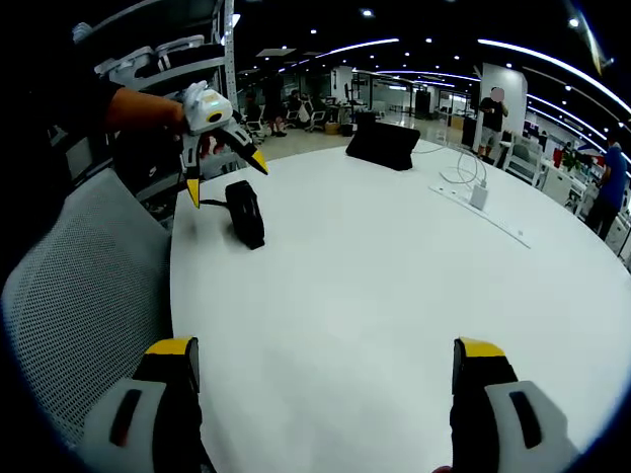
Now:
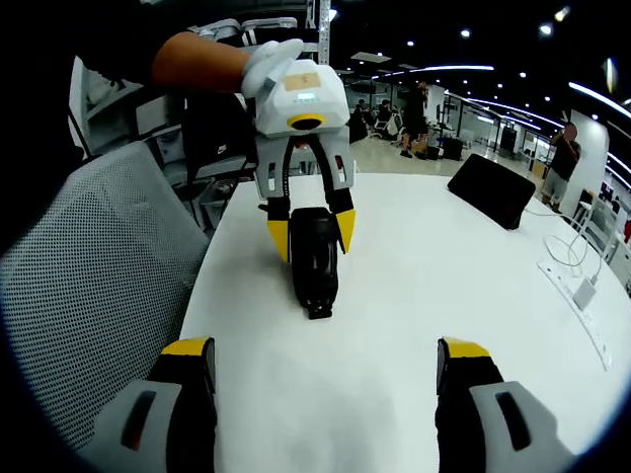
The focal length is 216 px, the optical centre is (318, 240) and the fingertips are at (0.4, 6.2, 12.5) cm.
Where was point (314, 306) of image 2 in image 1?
[252, 242]
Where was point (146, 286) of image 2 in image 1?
[128, 281]
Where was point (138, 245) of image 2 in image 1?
[116, 251]
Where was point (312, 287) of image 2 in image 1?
[246, 228]
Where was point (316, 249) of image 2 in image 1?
[244, 200]
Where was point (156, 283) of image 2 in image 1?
[135, 276]
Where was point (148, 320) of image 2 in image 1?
[133, 308]
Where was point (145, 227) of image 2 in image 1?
[123, 236]
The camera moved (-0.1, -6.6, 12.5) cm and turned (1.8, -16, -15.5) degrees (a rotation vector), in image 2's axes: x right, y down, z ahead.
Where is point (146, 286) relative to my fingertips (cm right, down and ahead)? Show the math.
Match in image 1: (128, 281)
Lens distortion: too large to triangulate
Depth ≈ 18.3 cm
Right of the camera ≈ -19.7 cm
Down from the camera ≈ 5.2 cm
Offset = (right, down, depth) - fingertips = (-19.7, 5.2, 18.3) - (0.4, 6.2, 12.5) = (-20.1, -1.0, 5.8) cm
Between the fingers? no
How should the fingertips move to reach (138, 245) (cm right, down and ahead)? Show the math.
Match in image 1: (116, 251)
Lens distortion: too large to triangulate
Depth ≈ 18.6 cm
Right of the camera ≈ -21.1 cm
Down from the camera ≈ 0.6 cm
Offset = (right, down, depth) - fingertips = (-21.1, 0.6, 18.6) - (0.4, 6.2, 12.5) = (-21.5, -5.6, 6.1) cm
Between the fingers? no
